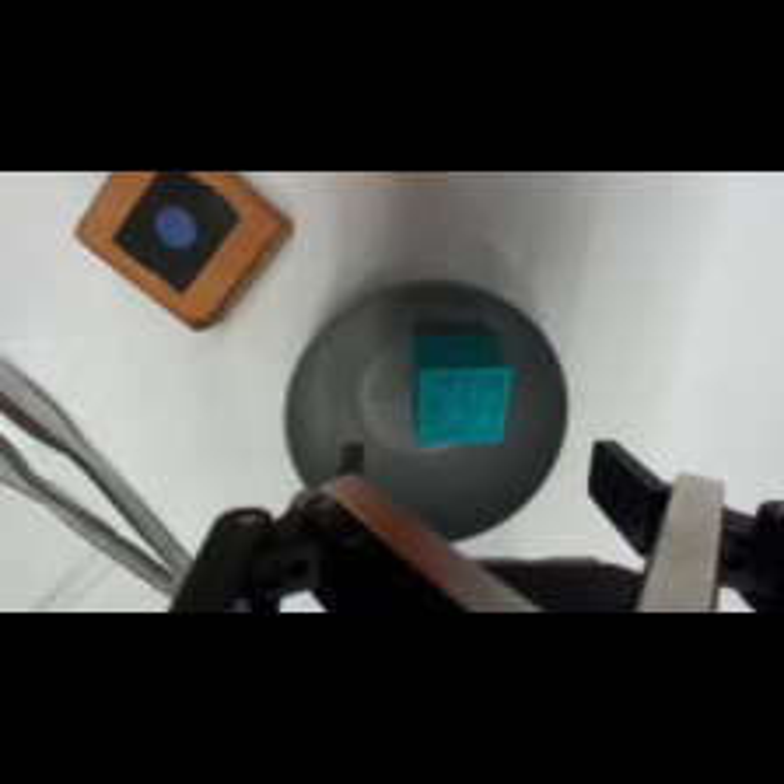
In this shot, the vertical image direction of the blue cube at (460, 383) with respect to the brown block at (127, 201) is down.
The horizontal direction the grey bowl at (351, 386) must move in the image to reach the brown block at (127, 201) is left.
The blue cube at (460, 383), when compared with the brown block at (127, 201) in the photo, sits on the right.
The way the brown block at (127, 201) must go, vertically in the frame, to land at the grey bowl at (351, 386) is down.
